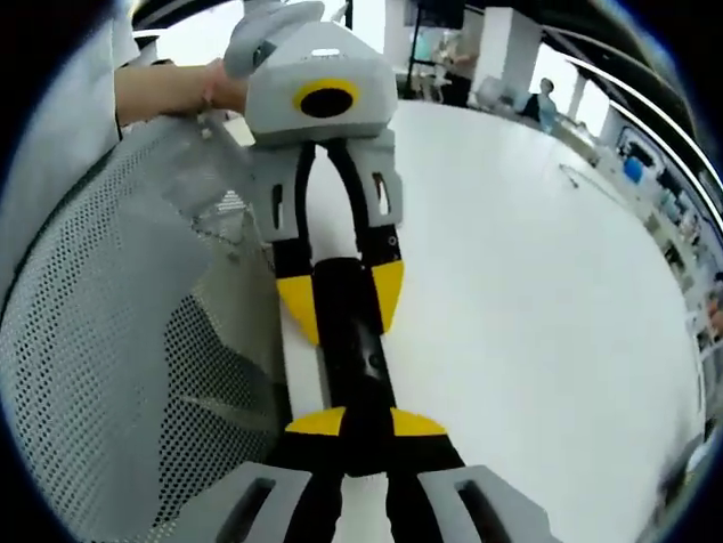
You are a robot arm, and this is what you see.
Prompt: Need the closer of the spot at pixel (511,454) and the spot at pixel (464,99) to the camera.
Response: Comparing the spot at pixel (511,454) with the spot at pixel (464,99), the nearer to the camera is the spot at pixel (511,454).

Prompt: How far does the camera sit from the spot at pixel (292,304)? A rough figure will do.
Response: Relative to the camera, the spot at pixel (292,304) sits at a depth of 13cm.

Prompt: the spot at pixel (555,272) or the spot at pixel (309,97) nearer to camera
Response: Between the spot at pixel (555,272) and the spot at pixel (309,97), the one more in the foreground is the spot at pixel (309,97).

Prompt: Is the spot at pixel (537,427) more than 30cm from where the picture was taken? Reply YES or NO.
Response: NO

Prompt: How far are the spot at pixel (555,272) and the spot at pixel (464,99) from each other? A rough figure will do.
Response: The Euclidean distance from the spot at pixel (555,272) to the spot at pixel (464,99) measures 234cm.

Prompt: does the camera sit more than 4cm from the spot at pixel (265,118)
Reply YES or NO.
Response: YES

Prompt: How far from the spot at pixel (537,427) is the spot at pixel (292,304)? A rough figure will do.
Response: The distance from the spot at pixel (292,304) to the spot at pixel (537,427) is 20cm.

